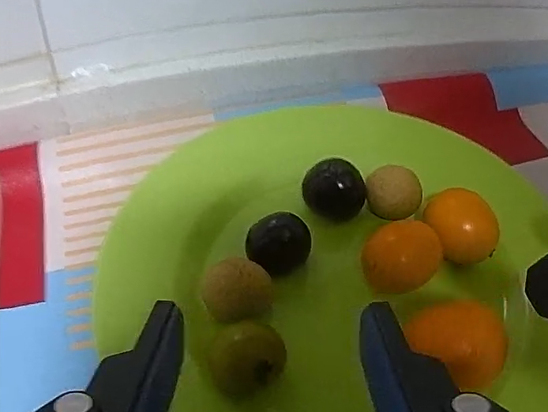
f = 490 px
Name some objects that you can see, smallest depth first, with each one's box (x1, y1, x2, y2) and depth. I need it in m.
- orange fruit: [403, 300, 509, 391]; 0.151 m
- green round fruit: [206, 321, 287, 398]; 0.162 m
- brown round fruit: [200, 257, 274, 324]; 0.183 m
- orange fruit: [361, 219, 443, 294]; 0.188 m
- black round fruit: [245, 212, 312, 278]; 0.199 m
- orange fruit: [422, 188, 500, 265]; 0.201 m
- brown round fruit: [366, 164, 422, 221]; 0.220 m
- black round fruit: [302, 157, 366, 222]; 0.220 m

